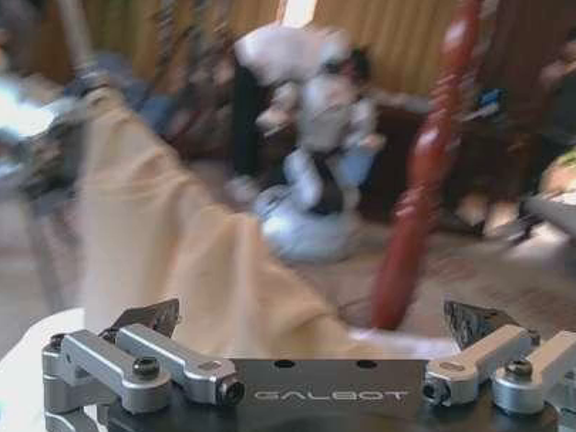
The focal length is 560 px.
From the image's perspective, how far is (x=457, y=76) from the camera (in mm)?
1112

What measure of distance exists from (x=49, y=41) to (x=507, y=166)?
3642 millimetres

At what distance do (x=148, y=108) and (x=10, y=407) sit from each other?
3424mm

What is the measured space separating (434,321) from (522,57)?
327.7 centimetres

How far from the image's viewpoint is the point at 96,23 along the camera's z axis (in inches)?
173.01

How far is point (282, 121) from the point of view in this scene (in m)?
2.848

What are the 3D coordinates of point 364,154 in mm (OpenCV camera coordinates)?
(418, -340, 3029)

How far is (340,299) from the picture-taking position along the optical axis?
262.3 centimetres

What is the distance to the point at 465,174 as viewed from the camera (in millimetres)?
3900

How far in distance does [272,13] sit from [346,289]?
3079 millimetres

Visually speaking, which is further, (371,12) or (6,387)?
(371,12)

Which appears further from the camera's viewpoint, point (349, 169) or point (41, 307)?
point (349, 169)

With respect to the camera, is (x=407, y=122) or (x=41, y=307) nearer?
(x=41, y=307)

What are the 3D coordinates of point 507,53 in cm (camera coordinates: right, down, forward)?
(194.5, -145.0, 486.2)

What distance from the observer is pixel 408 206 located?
118.3 centimetres

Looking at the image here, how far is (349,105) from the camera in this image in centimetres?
303.1

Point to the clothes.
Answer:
[171,243]

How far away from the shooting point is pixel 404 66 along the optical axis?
540.9 centimetres
